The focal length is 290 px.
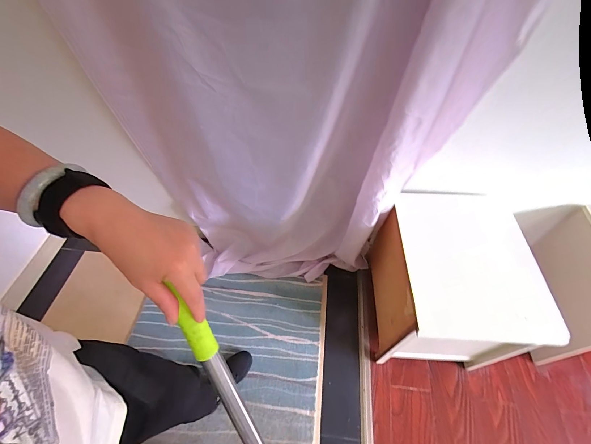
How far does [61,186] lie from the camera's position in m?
0.264

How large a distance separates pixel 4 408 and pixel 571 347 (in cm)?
142.0

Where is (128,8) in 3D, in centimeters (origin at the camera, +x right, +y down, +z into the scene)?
(-34.3, -43.7, 59.0)

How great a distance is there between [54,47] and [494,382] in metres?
1.753

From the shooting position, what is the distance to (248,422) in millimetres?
381

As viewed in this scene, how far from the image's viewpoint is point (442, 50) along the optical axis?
0.577 metres

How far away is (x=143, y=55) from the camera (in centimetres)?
69.7

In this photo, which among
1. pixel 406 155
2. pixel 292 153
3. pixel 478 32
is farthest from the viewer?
pixel 292 153

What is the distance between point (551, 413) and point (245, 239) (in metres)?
1.305

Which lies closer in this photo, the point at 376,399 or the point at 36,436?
the point at 36,436

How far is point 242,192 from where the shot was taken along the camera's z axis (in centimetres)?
101.7

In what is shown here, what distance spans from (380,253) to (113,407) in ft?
3.171

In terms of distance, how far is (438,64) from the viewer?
1.951 ft

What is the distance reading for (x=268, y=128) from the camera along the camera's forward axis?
81.2 cm

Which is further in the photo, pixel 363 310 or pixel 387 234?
pixel 363 310

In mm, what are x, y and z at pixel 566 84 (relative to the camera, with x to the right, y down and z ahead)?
(1248, -629, 1320)

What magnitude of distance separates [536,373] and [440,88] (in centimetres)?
114.0

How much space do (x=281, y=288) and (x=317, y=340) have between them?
0.881ft

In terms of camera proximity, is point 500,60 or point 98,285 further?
point 98,285

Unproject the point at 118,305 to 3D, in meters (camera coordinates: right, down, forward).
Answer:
(-0.790, 0.370, 1.279)

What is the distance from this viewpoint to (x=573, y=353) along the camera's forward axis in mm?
969

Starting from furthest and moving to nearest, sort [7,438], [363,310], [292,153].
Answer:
[363,310] > [292,153] > [7,438]

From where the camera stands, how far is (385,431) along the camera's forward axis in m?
0.976
